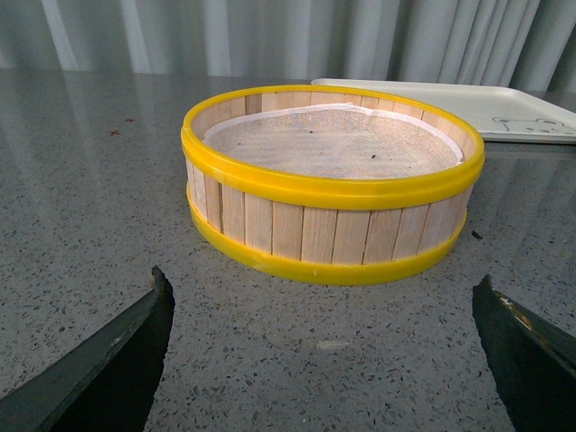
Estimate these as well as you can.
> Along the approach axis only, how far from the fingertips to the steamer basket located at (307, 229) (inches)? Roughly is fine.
About 3 inches, forward only.
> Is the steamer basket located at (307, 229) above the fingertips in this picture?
Yes.
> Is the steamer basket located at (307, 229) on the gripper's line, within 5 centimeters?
Yes.
